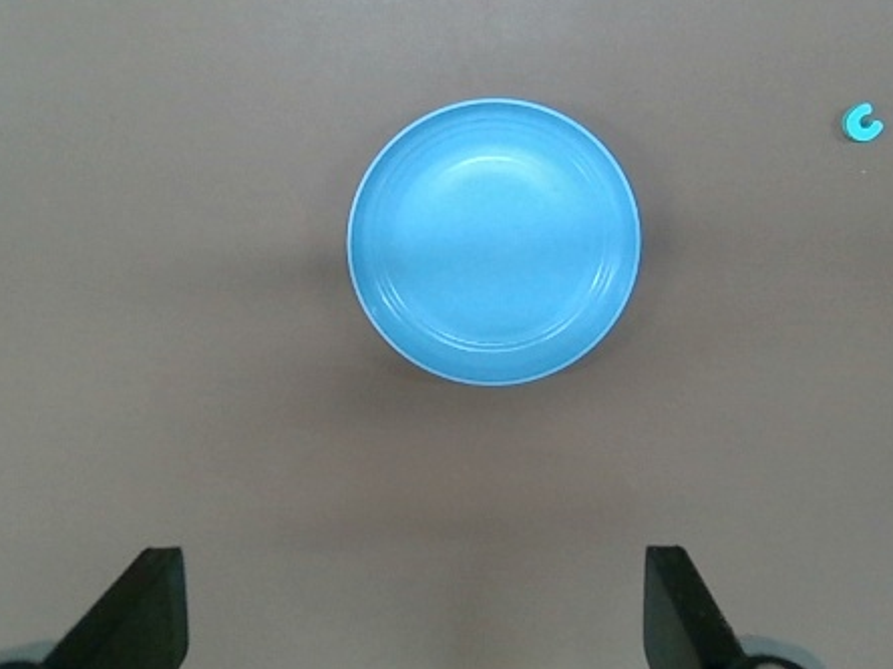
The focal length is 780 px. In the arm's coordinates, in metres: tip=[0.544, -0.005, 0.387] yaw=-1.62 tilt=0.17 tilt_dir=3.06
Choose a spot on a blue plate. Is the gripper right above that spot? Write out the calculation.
Blue plate: at (493, 219)
Where the gripper would land: (454, 215)
Offset right in the picture ≈ 0.027 m
Offset up in the picture ≈ -0.004 m
Picture right, in the arm's axes = (cos(yaw), sin(yaw)) = (cos(-1.62), sin(-1.62)) = (-0.049, -0.999)
Picture up, in the arm's axes = (-sin(yaw), cos(yaw)) = (0.999, -0.049)
Move = offset right * picture right + offset up * picture up = 0.027 * (-0.049, -0.999) + (-0.004) * (0.999, -0.049) = (-0.005, -0.027) m
Goal = tip + move = (0.544, -0.005) + (-0.005, -0.027) = (0.539, -0.032) m
Length of the move = sqrt((-0.005)^2 + (-0.027)^2) = 0.027 m
Lined up (within 0.02 m)? 0.027 >= 0.02, so no
